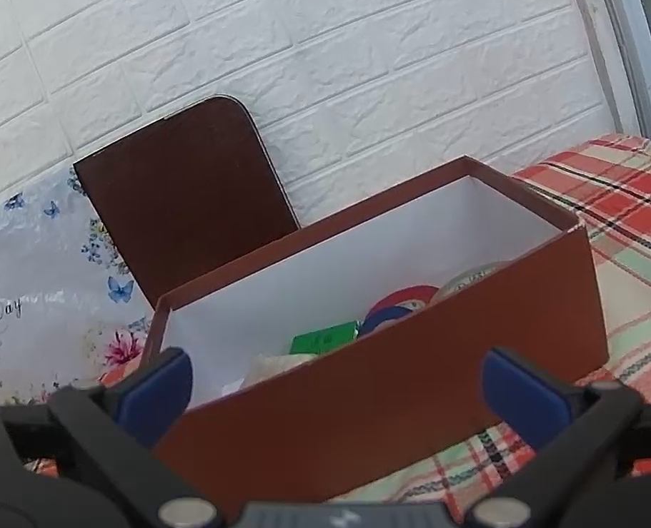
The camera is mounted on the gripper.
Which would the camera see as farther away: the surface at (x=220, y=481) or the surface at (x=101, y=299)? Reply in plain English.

That's the surface at (x=101, y=299).

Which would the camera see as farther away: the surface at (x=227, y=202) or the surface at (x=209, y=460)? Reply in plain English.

That's the surface at (x=227, y=202).

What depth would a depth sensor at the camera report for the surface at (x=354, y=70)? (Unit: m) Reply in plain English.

Roughly 0.563 meters.

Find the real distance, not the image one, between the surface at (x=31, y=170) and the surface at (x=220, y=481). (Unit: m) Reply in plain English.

Somewhere around 0.440 meters.

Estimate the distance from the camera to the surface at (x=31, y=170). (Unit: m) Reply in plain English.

Somewhere near 0.533 meters.

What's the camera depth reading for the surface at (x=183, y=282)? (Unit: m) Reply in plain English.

Roughly 0.579 meters.

